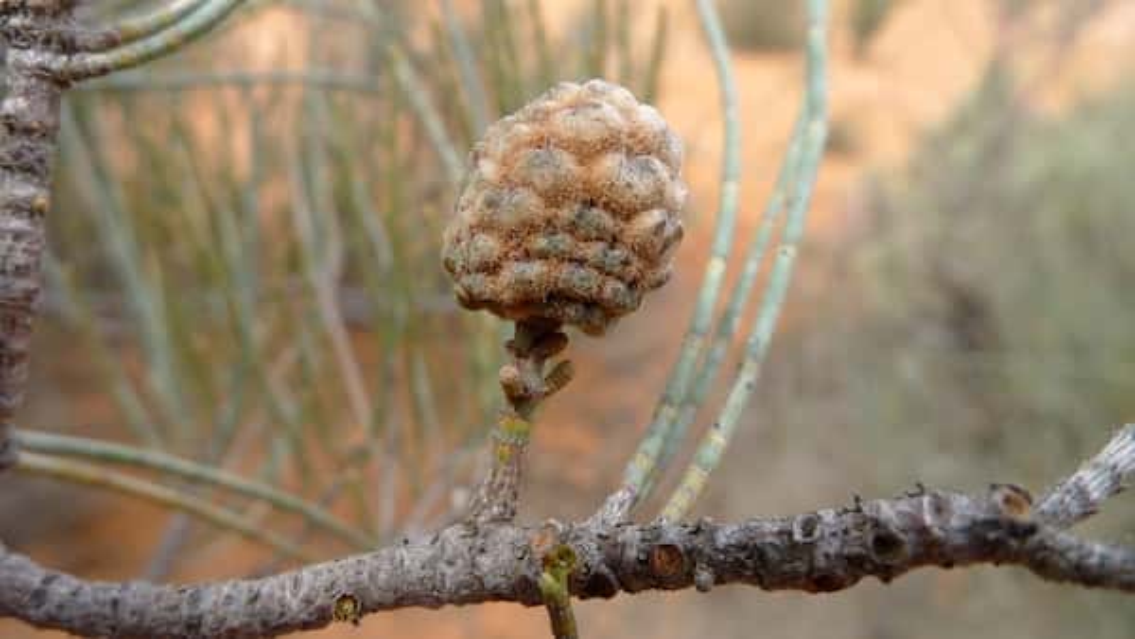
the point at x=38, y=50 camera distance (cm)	12.9
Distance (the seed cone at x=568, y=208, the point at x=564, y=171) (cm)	0.3
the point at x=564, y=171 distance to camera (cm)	12.7
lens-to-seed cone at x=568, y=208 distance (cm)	12.7
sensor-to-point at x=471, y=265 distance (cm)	12.8
